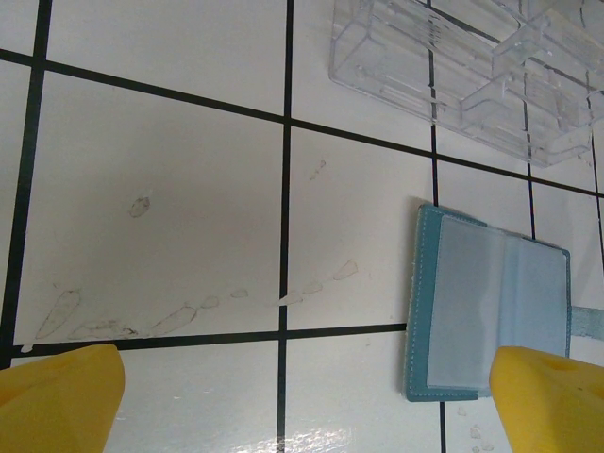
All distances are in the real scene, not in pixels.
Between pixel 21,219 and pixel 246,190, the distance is 8.3 cm.
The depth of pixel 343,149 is 19.3 cm.
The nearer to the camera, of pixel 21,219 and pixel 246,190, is pixel 21,219.
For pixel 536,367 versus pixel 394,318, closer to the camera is pixel 536,367.
